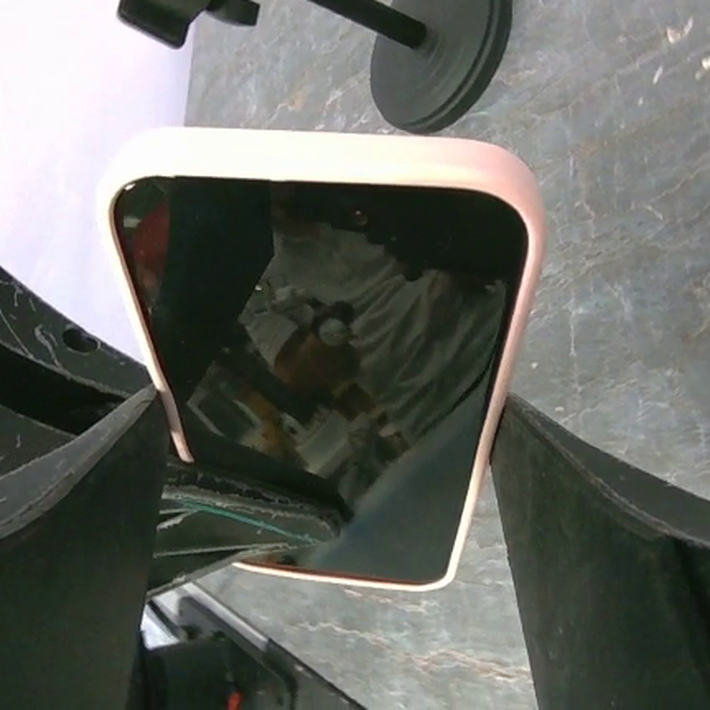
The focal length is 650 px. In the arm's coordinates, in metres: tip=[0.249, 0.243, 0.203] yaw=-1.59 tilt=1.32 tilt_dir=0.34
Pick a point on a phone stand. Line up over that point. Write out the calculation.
Phone stand: pixel (445, 27)
Going straight down, the gripper lands at: (332, 405)
Offset right in the picture ≈ -0.103 m, ignoring height (the point only appears right of the landing spot because of the viewpoint)
Offset up in the picture ≈ 0.250 m
Picture right, in the arm's axes = (cos(yaw), sin(yaw)) = (cos(-1.59), sin(-1.59)) = (-0.019, -1.000)
Picture up, in the arm's axes = (-sin(yaw), cos(yaw)) = (1.000, -0.019)
Move = offset right × picture right + offset up × picture up = -0.103 × (-0.019, -1.000) + 0.250 × (1.000, -0.019) = (0.252, 0.098) m
New position = tip + move = (0.249, 0.243) + (0.252, 0.098) = (0.501, 0.341) m
Distance to move = √(0.252² + 0.098²) = 0.270 m
Lined up before the move (within 0.02 m)? 0.270 ≥ 0.02, so no
